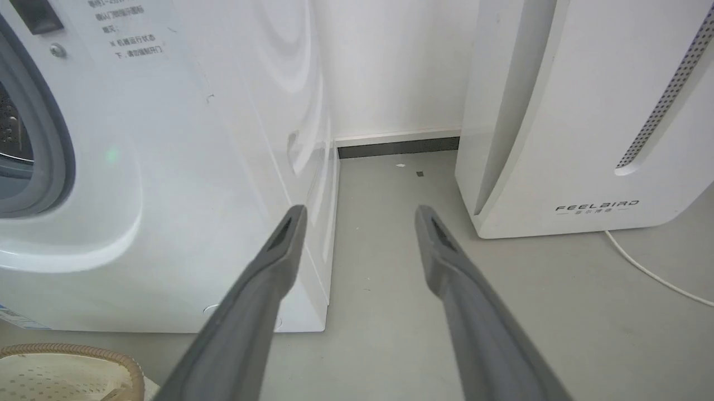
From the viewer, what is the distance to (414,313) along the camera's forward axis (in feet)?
1.559

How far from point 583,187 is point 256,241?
1.630 feet

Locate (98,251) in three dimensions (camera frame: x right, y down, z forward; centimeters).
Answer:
(-30.6, 6.3, 31.4)

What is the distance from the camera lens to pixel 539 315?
1.465 ft

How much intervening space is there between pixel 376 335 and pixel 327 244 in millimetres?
179

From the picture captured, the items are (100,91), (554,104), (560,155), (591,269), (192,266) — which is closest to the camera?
(100,91)

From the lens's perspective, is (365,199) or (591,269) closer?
(591,269)

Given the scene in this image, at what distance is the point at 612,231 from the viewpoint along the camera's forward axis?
535mm

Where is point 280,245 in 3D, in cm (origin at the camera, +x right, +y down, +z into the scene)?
(-2.4, 1.5, 8.7)

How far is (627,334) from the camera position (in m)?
0.405

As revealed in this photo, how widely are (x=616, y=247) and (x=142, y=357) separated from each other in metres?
0.894

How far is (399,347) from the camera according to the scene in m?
0.438

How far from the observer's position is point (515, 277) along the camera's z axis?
498mm

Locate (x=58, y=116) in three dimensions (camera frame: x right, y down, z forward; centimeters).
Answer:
(-23.5, -6.5, 20.4)

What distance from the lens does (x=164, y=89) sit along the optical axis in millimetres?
168

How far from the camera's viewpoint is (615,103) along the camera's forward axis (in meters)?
0.330

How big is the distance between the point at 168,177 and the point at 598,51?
17.57 inches

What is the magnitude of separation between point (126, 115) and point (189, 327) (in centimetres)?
39.3

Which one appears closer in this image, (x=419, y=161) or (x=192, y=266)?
(x=192, y=266)

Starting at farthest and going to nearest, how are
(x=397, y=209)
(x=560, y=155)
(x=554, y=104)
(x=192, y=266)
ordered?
1. (x=397, y=209)
2. (x=560, y=155)
3. (x=554, y=104)
4. (x=192, y=266)

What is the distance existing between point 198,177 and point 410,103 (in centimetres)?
62.0

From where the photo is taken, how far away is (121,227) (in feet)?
0.950

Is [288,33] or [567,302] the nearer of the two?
[288,33]
